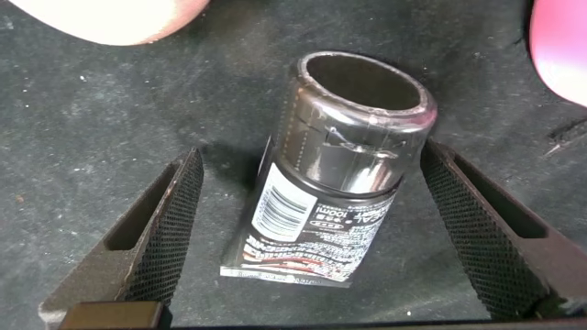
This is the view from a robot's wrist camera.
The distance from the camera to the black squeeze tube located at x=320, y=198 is 9 cm.
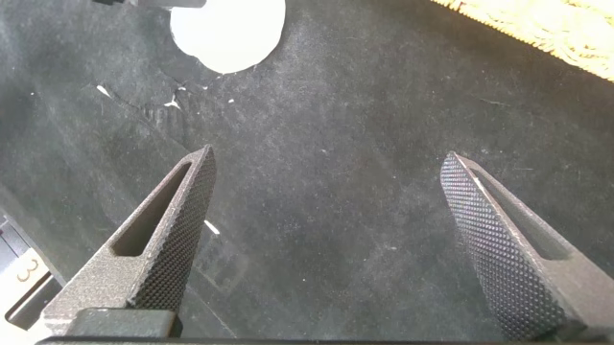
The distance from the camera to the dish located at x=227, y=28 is 30 cm.
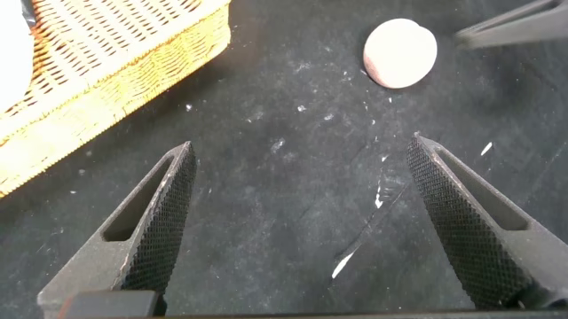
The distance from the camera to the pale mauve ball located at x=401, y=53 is 28 cm.
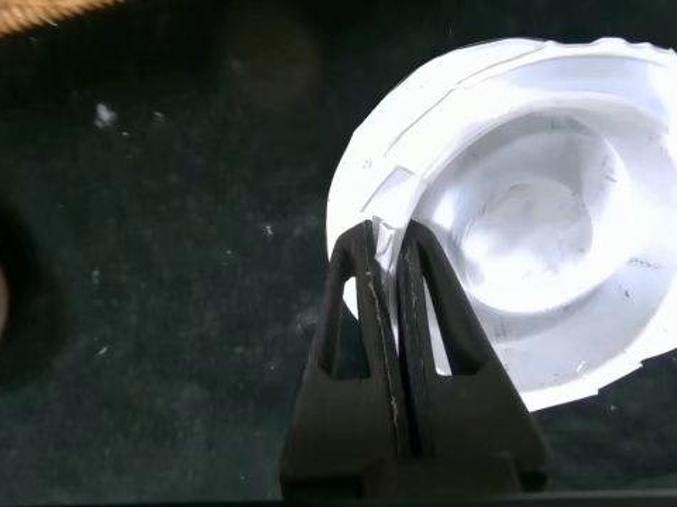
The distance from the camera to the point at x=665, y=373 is 17 cm.
